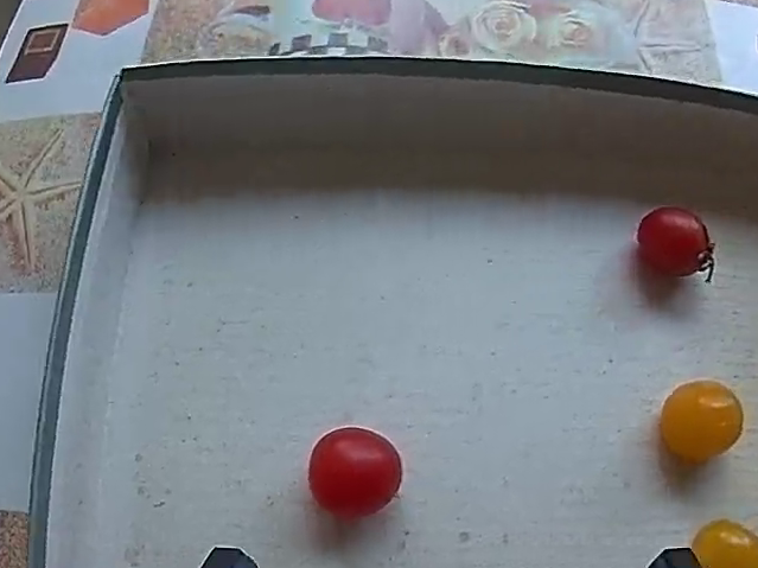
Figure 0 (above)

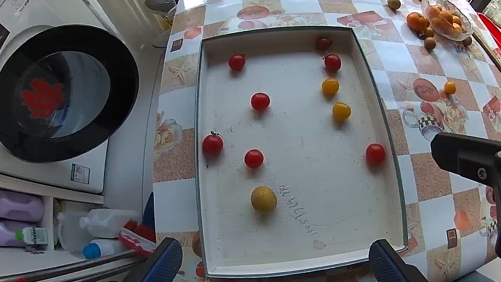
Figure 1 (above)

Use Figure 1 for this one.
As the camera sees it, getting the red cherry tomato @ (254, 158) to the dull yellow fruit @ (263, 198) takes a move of 1.0 centimeters right, 4.0 centimeters down and 1.7 centimeters back.
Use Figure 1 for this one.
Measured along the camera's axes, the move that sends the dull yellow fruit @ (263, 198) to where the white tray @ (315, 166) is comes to 5.6 centimeters right, 3.1 centimeters up and 2.9 centimeters forward.
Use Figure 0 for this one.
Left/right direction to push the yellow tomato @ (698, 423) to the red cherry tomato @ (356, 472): left.
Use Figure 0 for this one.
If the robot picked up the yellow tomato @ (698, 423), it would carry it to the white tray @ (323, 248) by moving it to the left in the frame.
